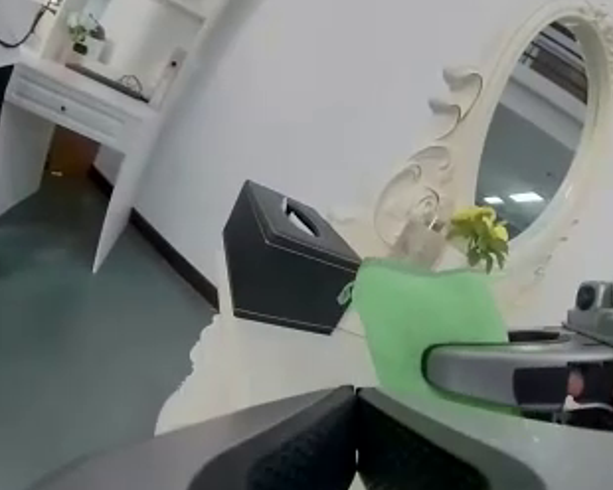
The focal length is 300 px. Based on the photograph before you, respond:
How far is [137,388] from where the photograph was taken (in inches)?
37.79

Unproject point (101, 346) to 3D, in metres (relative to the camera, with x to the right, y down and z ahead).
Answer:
(-0.788, 0.383, 1.019)

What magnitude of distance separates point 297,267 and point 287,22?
160.8cm

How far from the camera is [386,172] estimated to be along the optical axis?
1.378ft

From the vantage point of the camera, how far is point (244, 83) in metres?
1.475

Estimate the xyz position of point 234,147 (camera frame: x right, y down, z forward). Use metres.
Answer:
(-0.383, -0.509, 1.519)

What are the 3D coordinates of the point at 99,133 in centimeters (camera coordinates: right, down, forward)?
(-81.9, -43.1, 103.6)

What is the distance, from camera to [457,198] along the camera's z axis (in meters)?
0.466

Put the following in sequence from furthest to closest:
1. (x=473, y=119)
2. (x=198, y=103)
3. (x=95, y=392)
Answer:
1. (x=198, y=103)
2. (x=95, y=392)
3. (x=473, y=119)

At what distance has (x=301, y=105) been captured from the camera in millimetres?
1381

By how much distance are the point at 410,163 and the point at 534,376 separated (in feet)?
1.174

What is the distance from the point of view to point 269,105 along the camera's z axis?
1.438 meters

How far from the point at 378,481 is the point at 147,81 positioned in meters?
2.073

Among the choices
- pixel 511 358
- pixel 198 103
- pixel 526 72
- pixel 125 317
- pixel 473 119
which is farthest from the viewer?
pixel 526 72

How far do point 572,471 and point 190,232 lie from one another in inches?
69.03

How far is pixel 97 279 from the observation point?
1285 mm

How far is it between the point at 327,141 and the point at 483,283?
1.283m

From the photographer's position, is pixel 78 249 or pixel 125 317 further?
pixel 78 249

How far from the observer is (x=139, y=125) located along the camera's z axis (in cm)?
107.6

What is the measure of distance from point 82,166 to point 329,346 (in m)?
2.467

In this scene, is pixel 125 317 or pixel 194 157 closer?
pixel 125 317

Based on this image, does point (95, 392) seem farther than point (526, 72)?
No

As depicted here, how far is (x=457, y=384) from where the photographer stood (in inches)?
5.56
